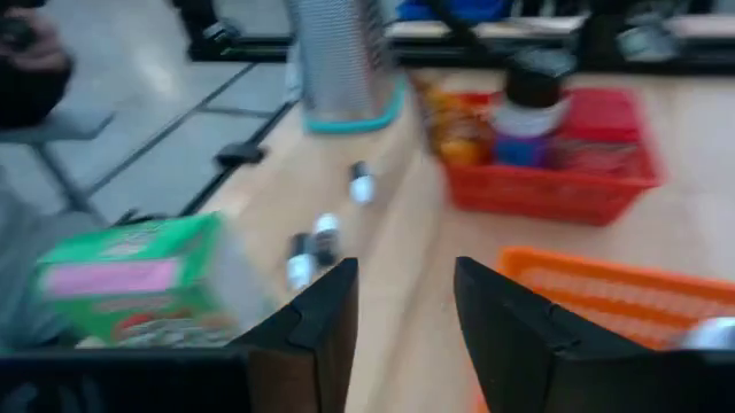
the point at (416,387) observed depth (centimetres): 22.4
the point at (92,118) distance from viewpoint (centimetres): 71.4
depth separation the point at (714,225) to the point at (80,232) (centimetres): 41.3
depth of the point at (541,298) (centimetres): 7.7
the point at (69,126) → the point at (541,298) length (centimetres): 88.8
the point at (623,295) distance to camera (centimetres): 20.5
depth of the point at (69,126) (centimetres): 69.9
